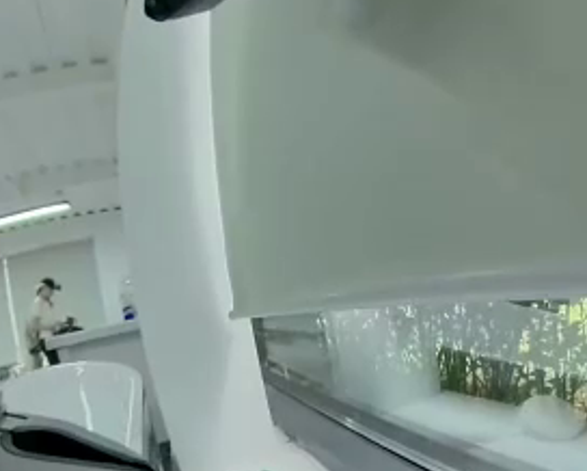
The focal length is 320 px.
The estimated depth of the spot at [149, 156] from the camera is 25.9 inches.
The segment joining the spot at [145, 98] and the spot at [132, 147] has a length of 4.2 inches.
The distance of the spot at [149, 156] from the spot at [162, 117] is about 3.3 inches.
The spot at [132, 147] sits 25.5 inches from the camera.
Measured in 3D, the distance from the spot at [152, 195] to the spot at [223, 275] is 8.1 inches.
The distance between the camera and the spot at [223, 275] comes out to 25.9 inches.
